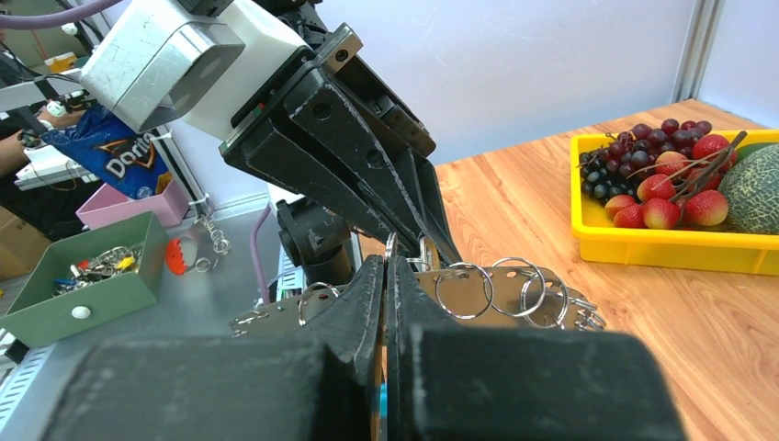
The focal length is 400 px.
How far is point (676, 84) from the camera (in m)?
0.81
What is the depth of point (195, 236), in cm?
72.9
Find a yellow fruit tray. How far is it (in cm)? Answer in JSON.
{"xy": [671, 248], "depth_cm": 44.7}
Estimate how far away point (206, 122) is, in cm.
17.1
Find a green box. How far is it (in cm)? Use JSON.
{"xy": [39, 321], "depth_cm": 55.2}
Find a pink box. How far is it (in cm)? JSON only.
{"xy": [109, 207], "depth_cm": 72.9}
